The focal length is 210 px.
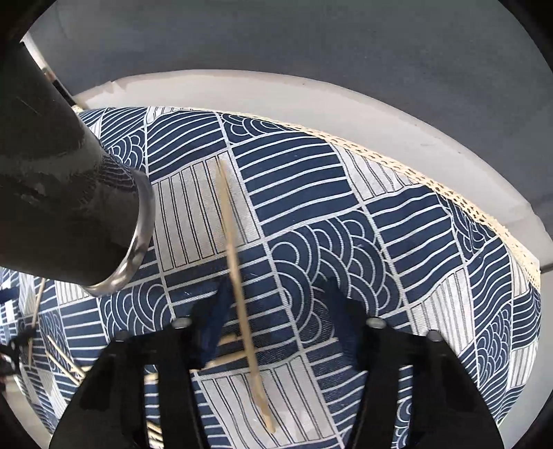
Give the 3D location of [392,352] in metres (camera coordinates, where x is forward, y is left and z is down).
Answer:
(0.063, -0.045, 0.047)

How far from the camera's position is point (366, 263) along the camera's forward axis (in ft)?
0.380

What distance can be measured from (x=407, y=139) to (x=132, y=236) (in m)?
0.229

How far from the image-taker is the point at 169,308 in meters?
0.113

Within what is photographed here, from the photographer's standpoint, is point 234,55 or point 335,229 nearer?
point 335,229

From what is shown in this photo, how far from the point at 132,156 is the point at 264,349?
0.179 metres

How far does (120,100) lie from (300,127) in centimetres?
32.6

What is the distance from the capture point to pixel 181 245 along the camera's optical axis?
12.3 cm

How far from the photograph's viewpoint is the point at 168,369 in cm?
5.4

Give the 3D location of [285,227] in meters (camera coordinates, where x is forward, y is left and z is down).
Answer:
(0.124, -0.006, -0.002)

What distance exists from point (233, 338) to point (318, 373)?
5.3cm

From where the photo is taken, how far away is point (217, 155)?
139 millimetres

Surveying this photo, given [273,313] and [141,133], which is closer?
[273,313]

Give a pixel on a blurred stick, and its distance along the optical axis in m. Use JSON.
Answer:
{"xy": [238, 276], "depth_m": 0.117}

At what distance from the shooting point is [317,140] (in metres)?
0.140

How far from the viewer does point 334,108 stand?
0.166 metres

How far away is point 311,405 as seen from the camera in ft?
0.307
